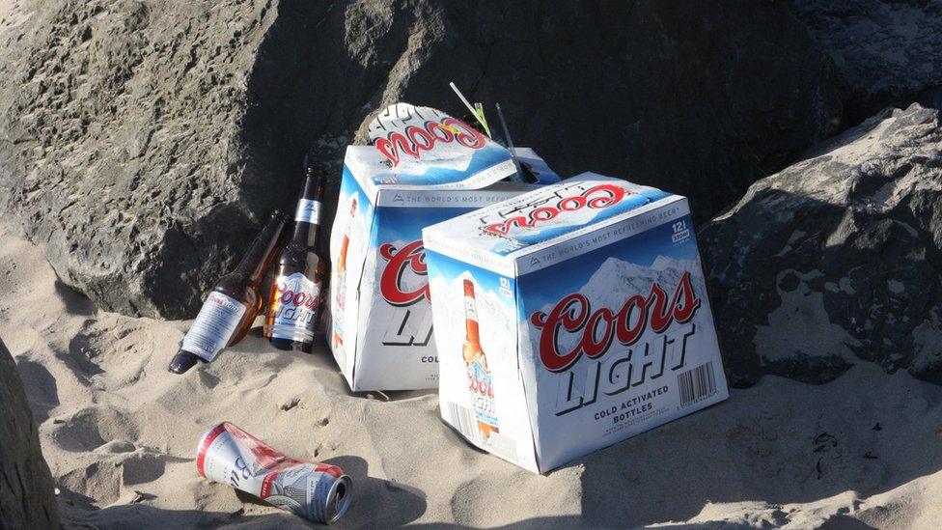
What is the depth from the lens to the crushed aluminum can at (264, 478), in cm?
240.8
